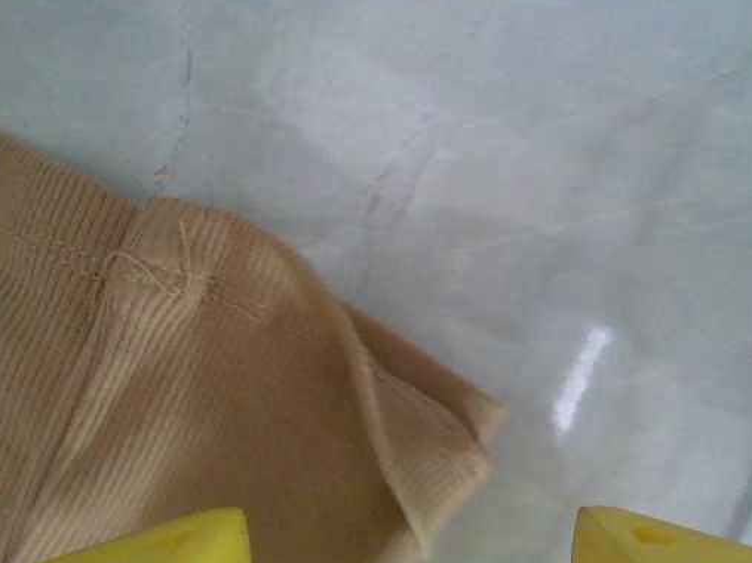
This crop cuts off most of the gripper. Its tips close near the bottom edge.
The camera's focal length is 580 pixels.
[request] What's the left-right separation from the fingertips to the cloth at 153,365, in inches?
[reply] left 2.0 inches
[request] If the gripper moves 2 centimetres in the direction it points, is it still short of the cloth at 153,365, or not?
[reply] yep
